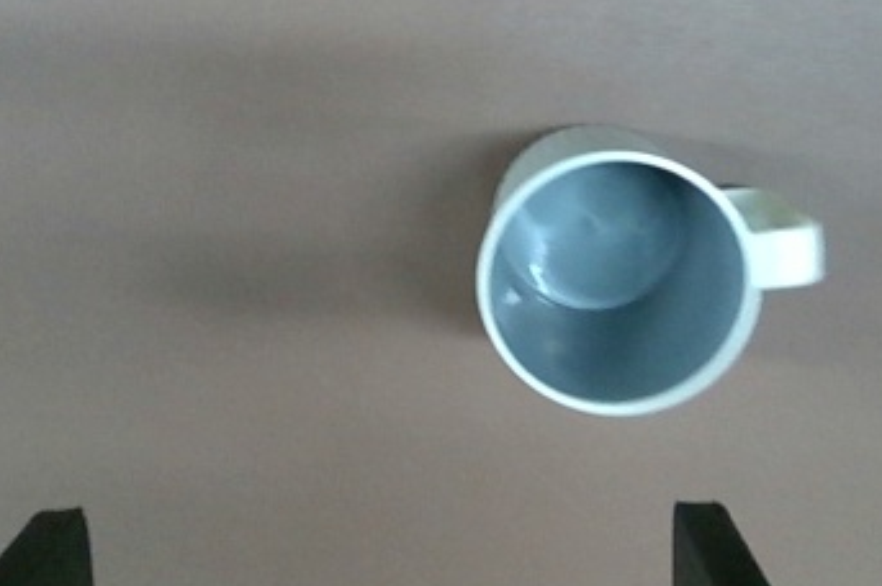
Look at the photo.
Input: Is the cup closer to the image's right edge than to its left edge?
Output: Yes
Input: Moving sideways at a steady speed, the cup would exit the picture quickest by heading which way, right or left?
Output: Right
